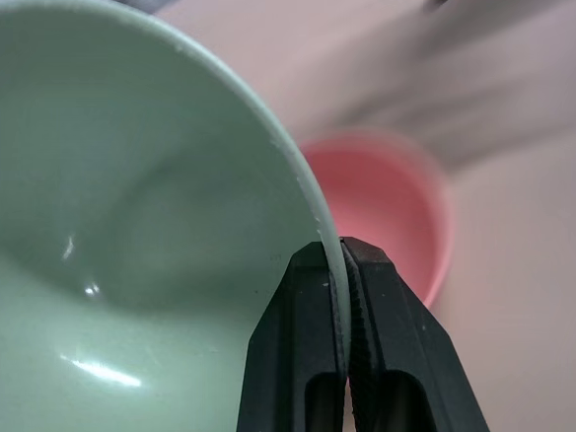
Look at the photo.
Input: Which one is closer up, the point at (125, 341) or the point at (528, 106)?
Output: point at (125, 341)
Input: Please compare the point at (336, 268) and the point at (206, 267) and say which is nearer to the camera.
Output: point at (336, 268)
Input: Tell me the distance from the viewpoint to the point at (8, 244). Use centimeters. Number only.
Output: 13
Input: From where this photo was taken, how far away is the point at (15, 315)? Use centimeters. Number only.
Output: 13
Input: From this vantage point, how far off is the point at (452, 51)? Use centimeters. Number only.
Output: 29
Input: Using depth, how far is the point at (528, 106) from the point at (125, 341)? Use centimeters. Number only.
Output: 25
